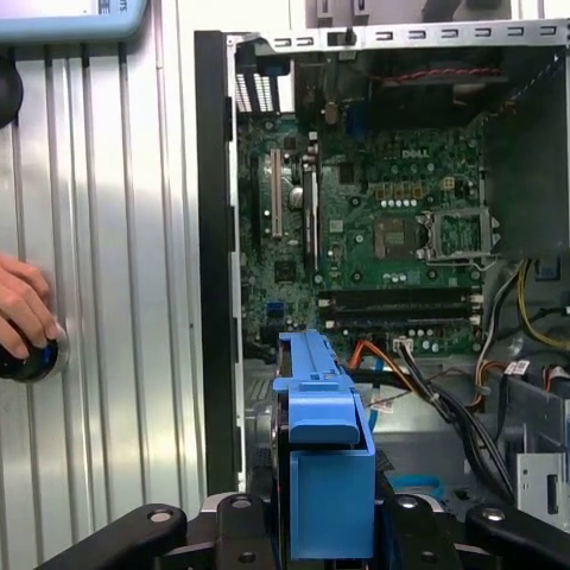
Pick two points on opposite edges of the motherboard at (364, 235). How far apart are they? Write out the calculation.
Physical size ≈ 20.3 cm
Edge pixels: (364, 136), (366, 339)
Size in the image = sqrt((366 - 364)^2 + (339 - 136)^2) = 203 px
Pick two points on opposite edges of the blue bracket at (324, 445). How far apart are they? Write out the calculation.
Physical size ≈ 2.0 cm
Edge pixels: (293, 449), (372, 441)
Size in the image = sqrt((372 - 293)^2 + (449 - 441)^2) = 79 px
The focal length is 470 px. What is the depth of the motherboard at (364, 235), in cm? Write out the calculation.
Distance from the camera = focal length * physical size / size in the image = 470 * 20.3 / 203 = 47.0 cm
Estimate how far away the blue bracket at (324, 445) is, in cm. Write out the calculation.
Distance from the camera = focal length * physical size / size in the image = 470 * 2.0 / 79 = 11.9 cm
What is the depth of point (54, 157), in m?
0.50
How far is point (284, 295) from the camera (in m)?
0.47
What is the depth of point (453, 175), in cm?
46.7
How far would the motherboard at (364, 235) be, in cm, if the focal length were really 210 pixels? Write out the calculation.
Distance from the camera = focal length * physical size / size in the image = 210 * 20.3 / 203 = 21.0 cm
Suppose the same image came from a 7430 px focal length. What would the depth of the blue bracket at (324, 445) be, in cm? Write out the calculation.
Distance from the camera = focal length * physical size / size in the image = 7430 * 2.0 / 79 = 188.1 cm
